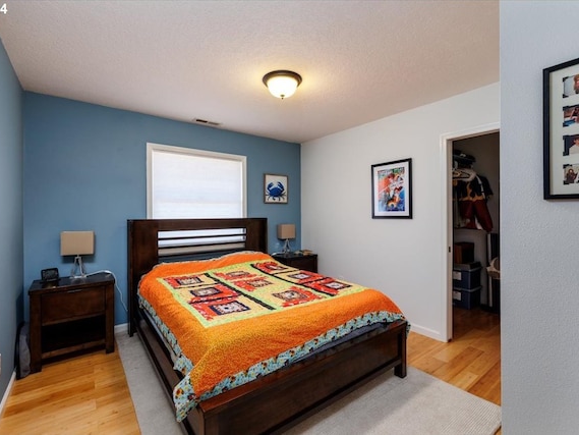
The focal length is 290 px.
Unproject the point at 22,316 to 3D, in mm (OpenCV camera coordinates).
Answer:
(-2552, 945, 2740)

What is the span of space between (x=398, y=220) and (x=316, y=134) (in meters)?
1.81

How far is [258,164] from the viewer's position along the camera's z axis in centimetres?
440

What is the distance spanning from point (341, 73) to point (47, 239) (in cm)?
326

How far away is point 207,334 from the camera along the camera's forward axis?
164cm

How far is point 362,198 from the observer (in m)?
3.91

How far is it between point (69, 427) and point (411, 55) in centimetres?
349

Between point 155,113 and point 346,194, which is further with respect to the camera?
point 346,194

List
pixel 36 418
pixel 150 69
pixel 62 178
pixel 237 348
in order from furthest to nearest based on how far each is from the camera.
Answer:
pixel 62 178 → pixel 150 69 → pixel 36 418 → pixel 237 348

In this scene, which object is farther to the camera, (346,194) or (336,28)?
(346,194)

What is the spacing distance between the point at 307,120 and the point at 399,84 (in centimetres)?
129

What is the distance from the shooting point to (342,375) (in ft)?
6.70

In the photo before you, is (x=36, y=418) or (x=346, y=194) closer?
(x=36, y=418)

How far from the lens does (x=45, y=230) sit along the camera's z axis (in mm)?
2880

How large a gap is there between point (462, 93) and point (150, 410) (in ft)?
12.6

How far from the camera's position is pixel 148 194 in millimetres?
3436

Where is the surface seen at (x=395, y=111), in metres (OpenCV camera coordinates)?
(1.24, -1.24, 3.41)

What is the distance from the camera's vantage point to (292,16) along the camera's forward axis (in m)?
1.78

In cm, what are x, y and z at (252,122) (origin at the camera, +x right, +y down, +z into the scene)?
(-48, -123, 376)

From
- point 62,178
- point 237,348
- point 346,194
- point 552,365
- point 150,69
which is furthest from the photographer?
point 346,194

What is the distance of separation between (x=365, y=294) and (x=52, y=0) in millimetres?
2792

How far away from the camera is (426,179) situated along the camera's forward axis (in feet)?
10.6

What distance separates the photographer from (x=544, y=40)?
96 cm
